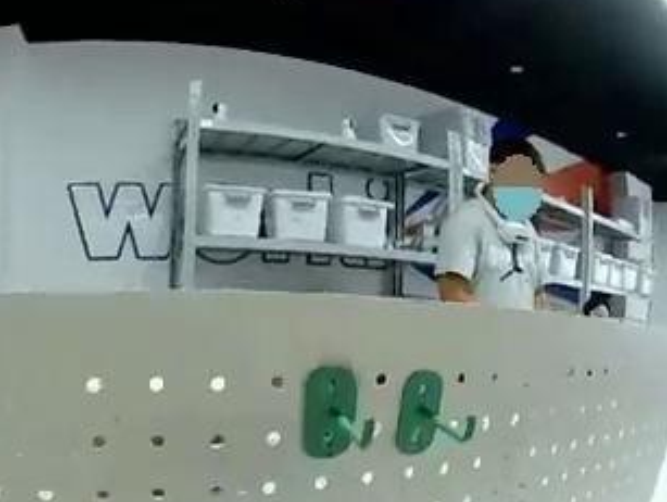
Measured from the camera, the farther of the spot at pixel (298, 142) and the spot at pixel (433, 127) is the spot at pixel (433, 127).
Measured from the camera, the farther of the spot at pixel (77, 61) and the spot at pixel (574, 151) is the spot at pixel (574, 151).
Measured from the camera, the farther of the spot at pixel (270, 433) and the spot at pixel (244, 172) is the spot at pixel (244, 172).
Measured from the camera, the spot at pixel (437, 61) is 3.0 m away.
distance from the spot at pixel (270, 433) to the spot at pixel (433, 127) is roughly 2.9 m
